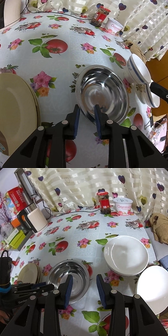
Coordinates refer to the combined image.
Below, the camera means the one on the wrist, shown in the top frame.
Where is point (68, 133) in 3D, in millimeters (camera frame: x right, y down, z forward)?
(-15, 48, 65)

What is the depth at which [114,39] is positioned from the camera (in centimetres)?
38.0

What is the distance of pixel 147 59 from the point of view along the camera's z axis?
2.212 feet

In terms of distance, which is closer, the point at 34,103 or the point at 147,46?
the point at 34,103

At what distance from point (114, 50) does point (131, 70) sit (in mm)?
150

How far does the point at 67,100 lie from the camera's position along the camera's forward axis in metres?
0.153

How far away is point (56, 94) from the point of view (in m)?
0.149

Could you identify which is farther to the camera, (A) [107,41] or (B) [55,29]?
(A) [107,41]

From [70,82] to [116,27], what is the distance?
0.429 metres

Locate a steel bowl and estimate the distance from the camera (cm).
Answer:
(102, 90), 16.9 cm

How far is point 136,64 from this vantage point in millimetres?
238

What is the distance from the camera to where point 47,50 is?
0.600ft

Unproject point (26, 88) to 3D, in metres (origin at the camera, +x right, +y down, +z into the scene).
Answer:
(-0.093, 0.006, 0.105)

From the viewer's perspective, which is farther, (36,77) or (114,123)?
(36,77)

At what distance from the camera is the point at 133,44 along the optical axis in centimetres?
53.0

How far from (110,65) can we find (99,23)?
0.296 metres

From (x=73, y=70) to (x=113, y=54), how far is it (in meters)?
0.191

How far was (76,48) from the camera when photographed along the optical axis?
22.3cm
